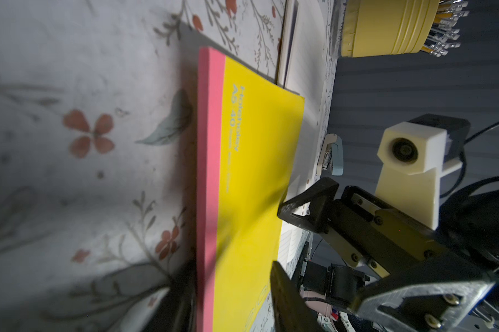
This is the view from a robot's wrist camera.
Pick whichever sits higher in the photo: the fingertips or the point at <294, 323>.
the fingertips
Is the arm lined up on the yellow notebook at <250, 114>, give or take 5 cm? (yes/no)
no
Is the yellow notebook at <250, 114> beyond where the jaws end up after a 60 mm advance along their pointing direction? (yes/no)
no
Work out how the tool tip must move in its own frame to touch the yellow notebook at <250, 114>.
right by 0.9 cm, up by 6.6 cm, forward by 3.6 cm
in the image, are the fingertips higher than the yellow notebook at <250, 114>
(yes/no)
no
